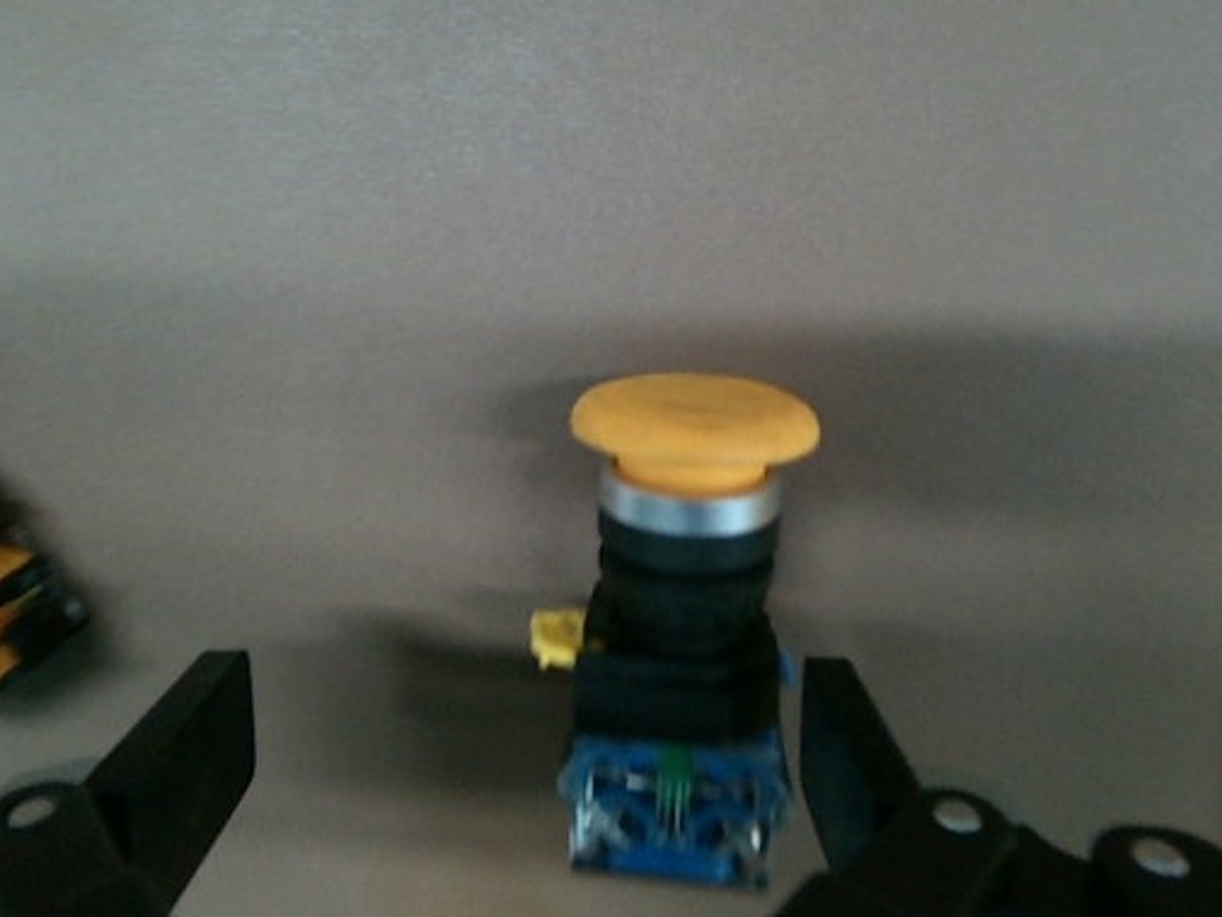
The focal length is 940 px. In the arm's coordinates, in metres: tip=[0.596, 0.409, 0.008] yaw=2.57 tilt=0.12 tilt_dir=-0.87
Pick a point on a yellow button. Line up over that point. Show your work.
Yellow button: at (686, 434)
Where the gripper would land: (547, 654)
Error right in the image ≈ 0.026 m
Error up in the image ≈ 0.048 m
Image right, in the arm's axes = (cos(yaw), sin(yaw)) = (cos(2.57), sin(2.57)) = (-0.841, 0.541)
Image up, in the arm's axes = (-sin(yaw), cos(yaw)) = (-0.541, -0.841)
Move = error right * image right + error up * image up = 0.026 * (-0.841, 0.541) + 0.048 * (-0.541, -0.841) = (-0.048, -0.026) m
Target = tip + move = (0.596, 0.409) + (-0.048, -0.026) = (0.548, 0.383) m
Length of the move = sqrt((-0.048)^2 + (-0.026)^2) = 0.055 m
Lined up to begin with (within 0.02 m)? 0.055 >= 0.02, so no
